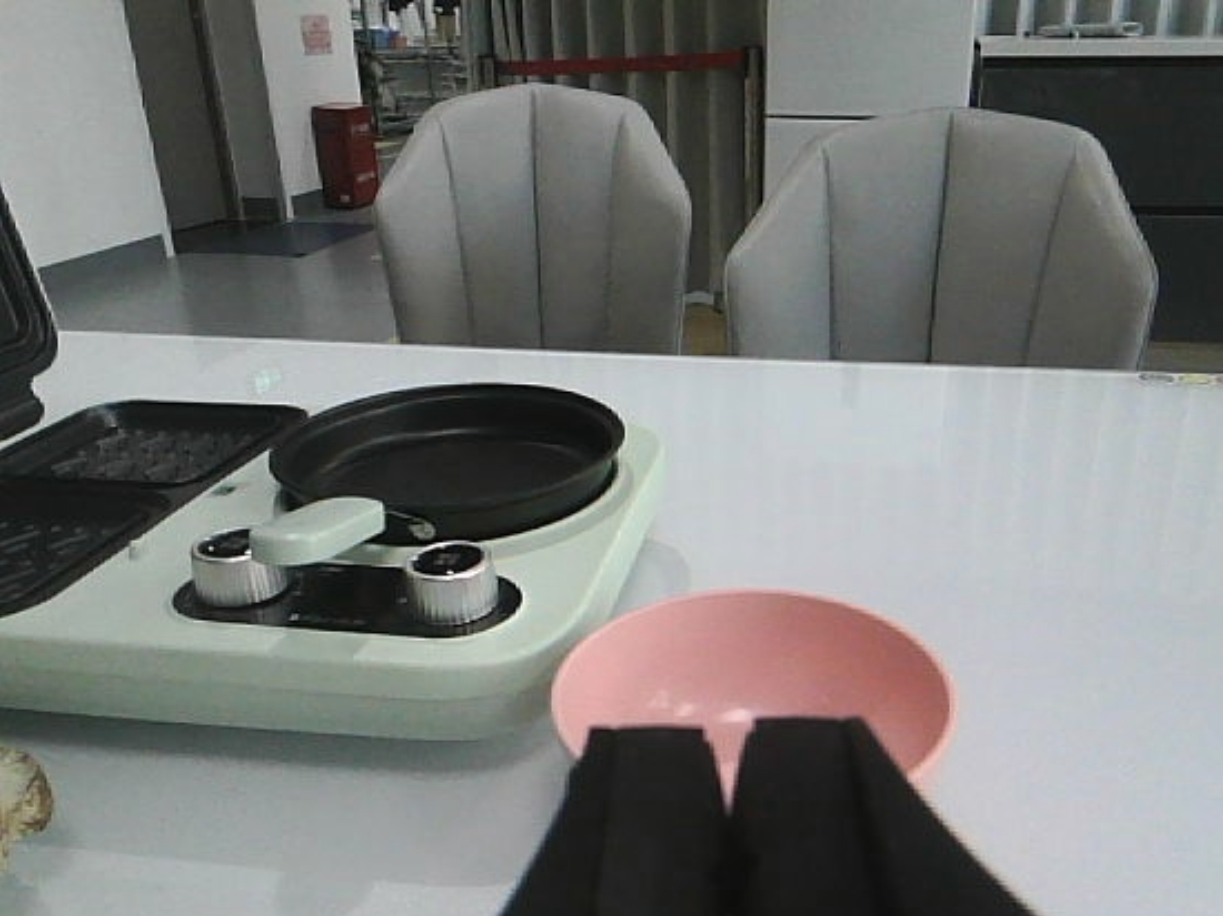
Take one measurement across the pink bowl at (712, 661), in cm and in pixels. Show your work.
Physical size ≈ 13.2 cm
Edges: (552, 689), (952, 689)
Size in pixels = 952 - 552 = 400 px
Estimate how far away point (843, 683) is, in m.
0.404
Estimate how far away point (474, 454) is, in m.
0.568
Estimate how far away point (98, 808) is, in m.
0.399
